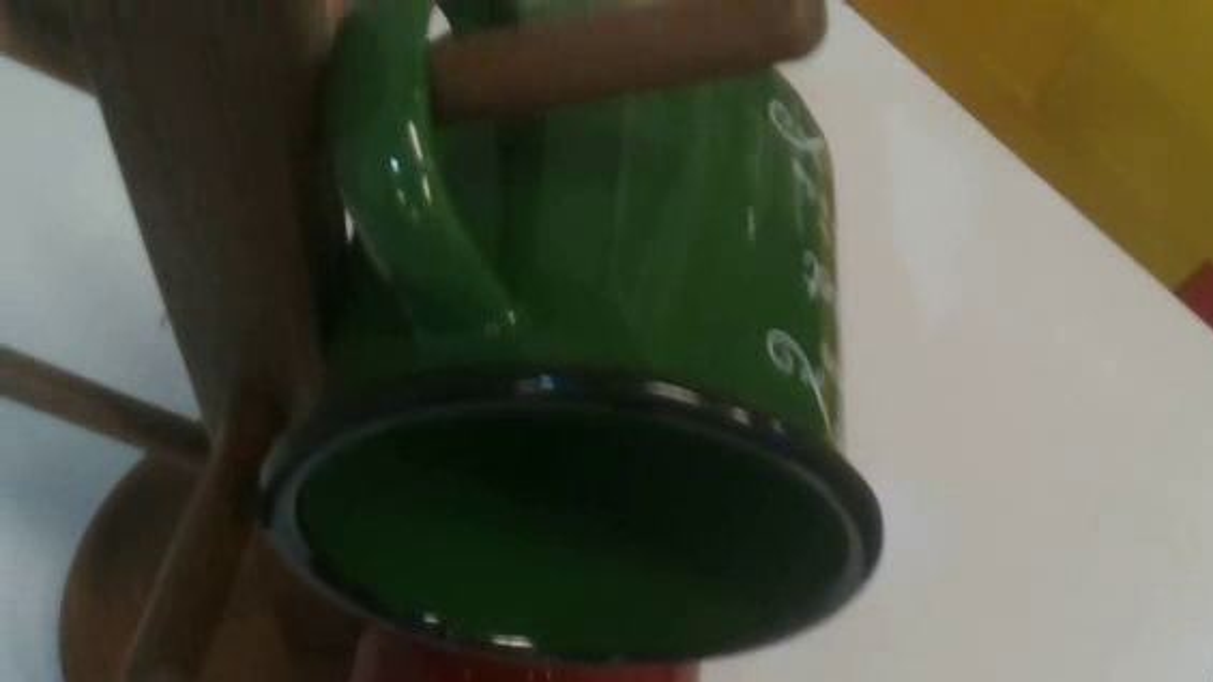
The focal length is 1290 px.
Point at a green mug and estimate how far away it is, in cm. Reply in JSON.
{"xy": [565, 451], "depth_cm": 23.7}
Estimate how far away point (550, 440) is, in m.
0.237
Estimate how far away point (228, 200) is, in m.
0.163
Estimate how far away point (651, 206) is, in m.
0.176
